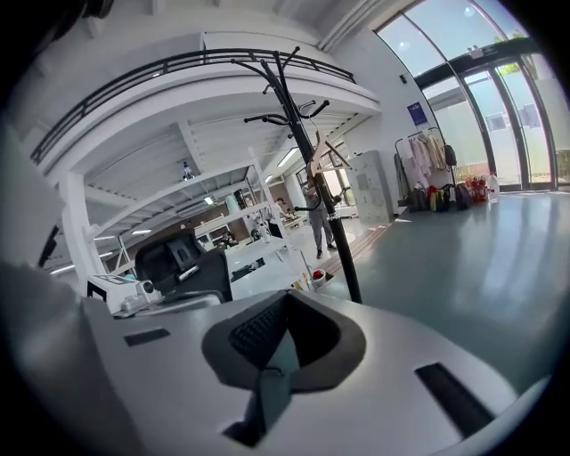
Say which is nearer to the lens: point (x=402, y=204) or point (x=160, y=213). point (x=160, y=213)
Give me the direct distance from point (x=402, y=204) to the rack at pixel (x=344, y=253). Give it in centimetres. 345
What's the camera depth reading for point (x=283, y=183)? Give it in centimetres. 486
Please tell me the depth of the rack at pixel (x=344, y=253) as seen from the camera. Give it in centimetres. 51
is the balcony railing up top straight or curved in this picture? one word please curved
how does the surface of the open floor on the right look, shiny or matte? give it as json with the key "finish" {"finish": "shiny"}
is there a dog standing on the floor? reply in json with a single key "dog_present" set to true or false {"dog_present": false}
